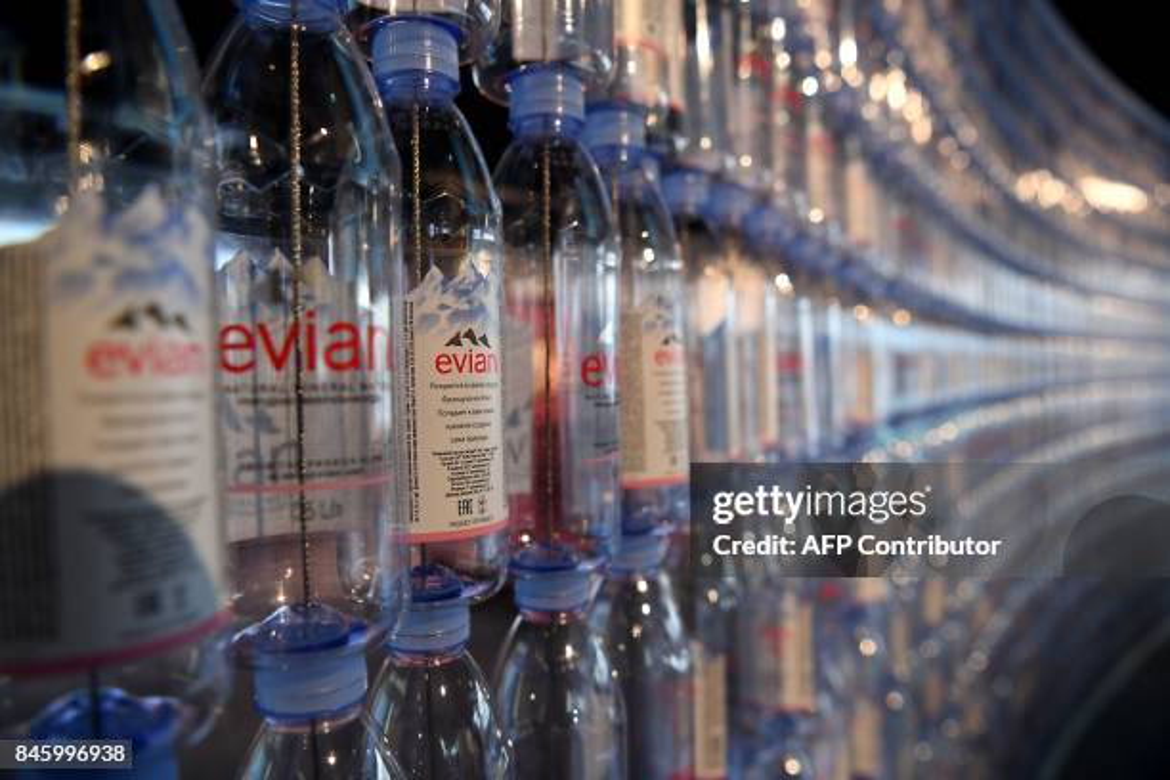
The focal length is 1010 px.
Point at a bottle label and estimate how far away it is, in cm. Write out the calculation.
Pixel: (306, 413)
Edges: (276, 249), (310, 528)
Size in the image = √((310 - 276)² + (528 - 249)²) = 281 px
Physical size ≈ 8.7 cm
Depth = focal length × physical size / size in the image = 1010 × 8.7 / 281 = 31.3 cm
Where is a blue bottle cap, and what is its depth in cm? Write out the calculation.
Pixel: (308, 664)
Edges: (260, 712), (350, 620)
Size in the image = √((350 - 260)² + (712 - 620)²) = 129 px
Physical size ≈ 3.9 cm
Depth = focal length × physical size / size in the image = 1010 × 3.9 / 129 = 30.5 cm
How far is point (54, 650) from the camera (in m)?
0.230
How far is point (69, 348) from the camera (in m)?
0.229
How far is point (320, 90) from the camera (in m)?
0.331
